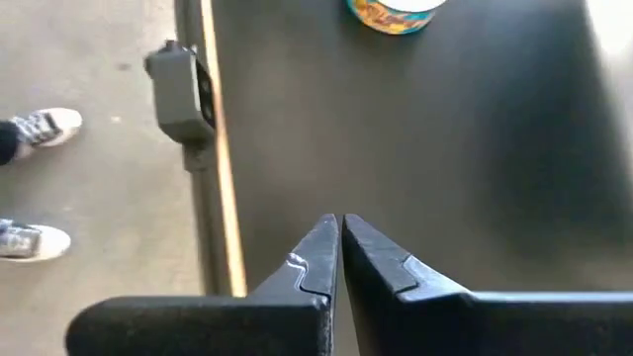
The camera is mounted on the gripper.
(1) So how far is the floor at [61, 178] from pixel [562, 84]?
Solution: 97.8 cm
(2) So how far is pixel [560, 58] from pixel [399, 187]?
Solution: 19.6 cm
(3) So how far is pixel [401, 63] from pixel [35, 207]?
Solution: 91.0 cm
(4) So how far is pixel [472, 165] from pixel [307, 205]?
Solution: 13.9 cm
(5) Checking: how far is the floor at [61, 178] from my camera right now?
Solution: 77.6 cm
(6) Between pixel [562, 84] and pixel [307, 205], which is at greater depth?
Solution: Pixel [562, 84]
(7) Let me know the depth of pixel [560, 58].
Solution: 28.6 cm
